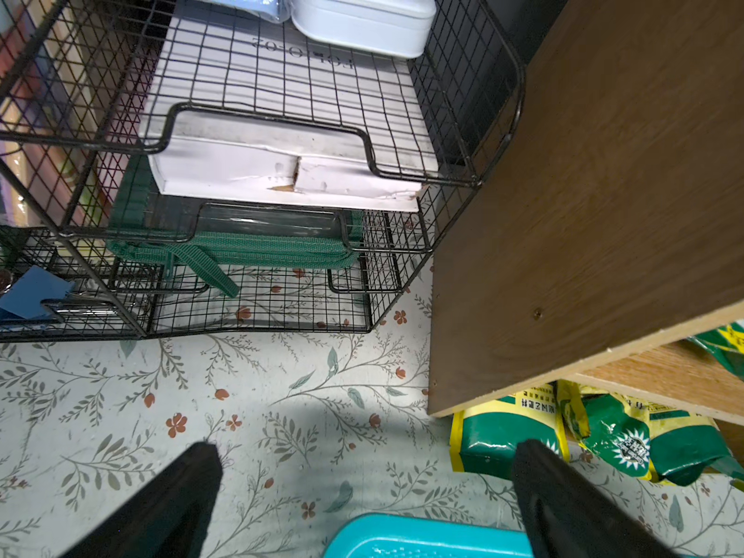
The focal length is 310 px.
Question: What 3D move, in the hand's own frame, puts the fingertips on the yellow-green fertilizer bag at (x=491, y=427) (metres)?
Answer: right: 0.119 metres / down: 0.157 metres / forward: 0.138 metres

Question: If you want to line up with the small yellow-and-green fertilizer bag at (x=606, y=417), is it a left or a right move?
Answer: right

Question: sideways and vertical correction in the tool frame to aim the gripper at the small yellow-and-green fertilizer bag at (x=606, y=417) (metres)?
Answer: right: 0.222 metres / down: 0.145 metres

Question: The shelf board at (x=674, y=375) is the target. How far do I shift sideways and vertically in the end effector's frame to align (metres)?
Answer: right: 0.196 metres / down: 0.050 metres

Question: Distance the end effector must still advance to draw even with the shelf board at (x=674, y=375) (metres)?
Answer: ~0.086 metres

